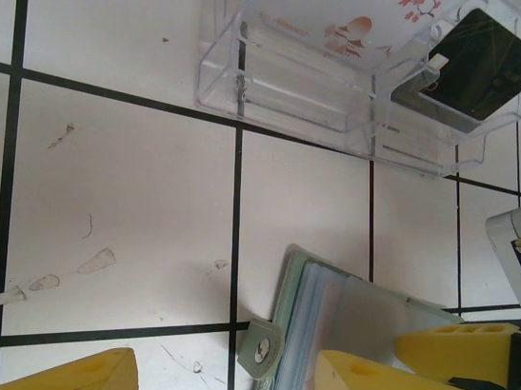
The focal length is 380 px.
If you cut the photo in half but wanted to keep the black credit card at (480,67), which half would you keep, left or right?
right
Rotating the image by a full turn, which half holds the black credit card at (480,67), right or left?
right
